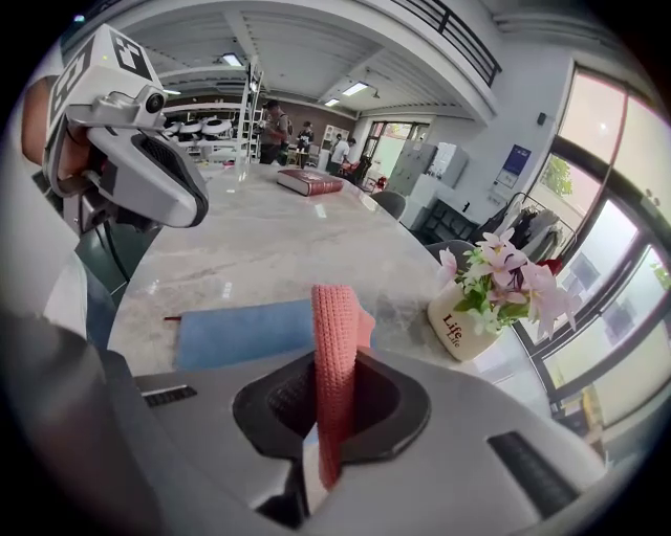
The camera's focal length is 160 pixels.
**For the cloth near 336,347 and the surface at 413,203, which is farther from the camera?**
the surface at 413,203

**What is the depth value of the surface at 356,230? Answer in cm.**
41.2 cm

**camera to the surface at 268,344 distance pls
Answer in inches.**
5.8 in

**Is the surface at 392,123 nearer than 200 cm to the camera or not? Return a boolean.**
false

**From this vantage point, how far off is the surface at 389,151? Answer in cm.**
382.2 cm

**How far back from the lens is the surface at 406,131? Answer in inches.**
127.8 in

